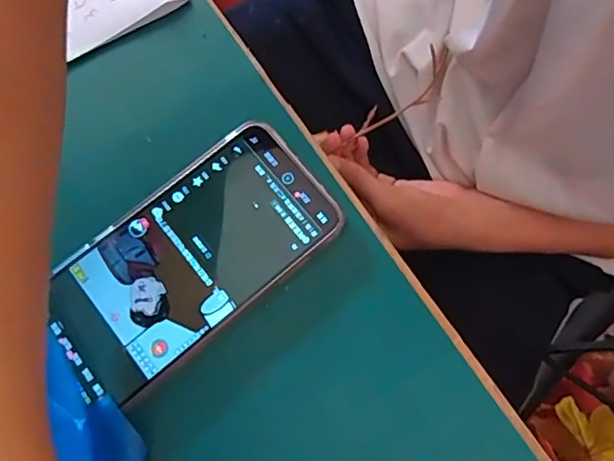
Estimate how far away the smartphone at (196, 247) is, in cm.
26.6
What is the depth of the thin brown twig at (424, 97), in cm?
40.9
